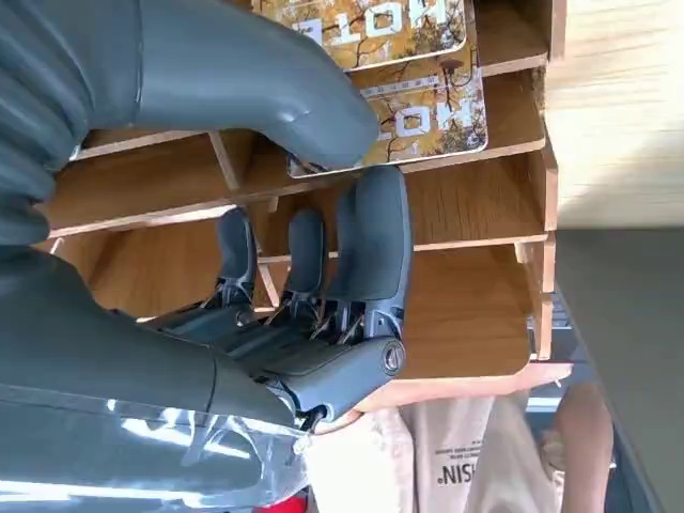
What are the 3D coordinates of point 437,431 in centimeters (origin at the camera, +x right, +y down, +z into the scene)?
(12.5, 22.8, 59.4)

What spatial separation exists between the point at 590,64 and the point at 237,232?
20.6cm

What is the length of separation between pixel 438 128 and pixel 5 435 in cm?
11.5

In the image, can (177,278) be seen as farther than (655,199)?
No

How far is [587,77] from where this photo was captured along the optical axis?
24.5 centimetres

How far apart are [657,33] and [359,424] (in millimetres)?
450

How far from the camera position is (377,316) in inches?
5.02

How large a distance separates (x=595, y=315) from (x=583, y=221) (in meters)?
0.107

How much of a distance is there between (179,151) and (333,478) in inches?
17.54

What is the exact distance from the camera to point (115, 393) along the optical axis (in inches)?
2.85

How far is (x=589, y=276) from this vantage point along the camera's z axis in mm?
288

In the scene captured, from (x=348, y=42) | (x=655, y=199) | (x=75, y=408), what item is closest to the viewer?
(x=75, y=408)

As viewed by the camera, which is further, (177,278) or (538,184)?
(177,278)

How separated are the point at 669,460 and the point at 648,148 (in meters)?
0.190

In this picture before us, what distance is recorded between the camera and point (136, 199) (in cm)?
16.9

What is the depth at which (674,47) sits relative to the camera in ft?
0.739

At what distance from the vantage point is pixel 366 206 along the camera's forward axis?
132 mm

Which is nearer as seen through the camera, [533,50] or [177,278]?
[533,50]

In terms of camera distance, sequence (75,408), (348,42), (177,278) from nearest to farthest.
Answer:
1. (75,408)
2. (348,42)
3. (177,278)

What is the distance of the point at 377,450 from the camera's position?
1.728ft

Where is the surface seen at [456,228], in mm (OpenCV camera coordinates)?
(40, -10, 160)

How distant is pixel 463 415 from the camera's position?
2.025 ft

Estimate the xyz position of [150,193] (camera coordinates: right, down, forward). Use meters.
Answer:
(-0.068, -0.022, 0.168)
